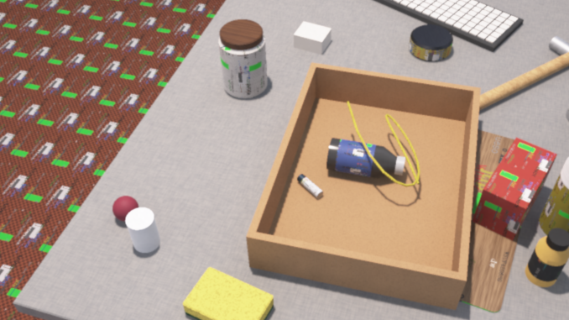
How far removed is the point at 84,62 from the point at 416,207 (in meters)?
1.986

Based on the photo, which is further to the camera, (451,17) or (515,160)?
(451,17)

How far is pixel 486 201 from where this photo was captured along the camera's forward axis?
0.905 metres

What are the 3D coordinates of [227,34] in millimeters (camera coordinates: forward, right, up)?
(1090, -99, 220)

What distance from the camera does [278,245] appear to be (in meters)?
0.845

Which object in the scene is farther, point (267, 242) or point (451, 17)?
point (451, 17)

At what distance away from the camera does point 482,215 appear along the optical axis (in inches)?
36.49

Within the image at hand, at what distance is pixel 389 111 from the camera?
3.699 feet

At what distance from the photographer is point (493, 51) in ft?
4.086

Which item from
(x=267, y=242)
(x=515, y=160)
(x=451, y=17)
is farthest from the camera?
(x=451, y=17)

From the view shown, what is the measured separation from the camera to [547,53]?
124.4 centimetres

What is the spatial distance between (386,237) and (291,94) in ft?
1.205

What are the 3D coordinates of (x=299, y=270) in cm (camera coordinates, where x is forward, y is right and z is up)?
(87.5, 2.1, -15.7)

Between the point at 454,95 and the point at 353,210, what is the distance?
28.6cm

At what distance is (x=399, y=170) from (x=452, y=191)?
95 millimetres

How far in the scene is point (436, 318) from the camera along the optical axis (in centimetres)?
83.9

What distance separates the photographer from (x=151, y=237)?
0.906 metres

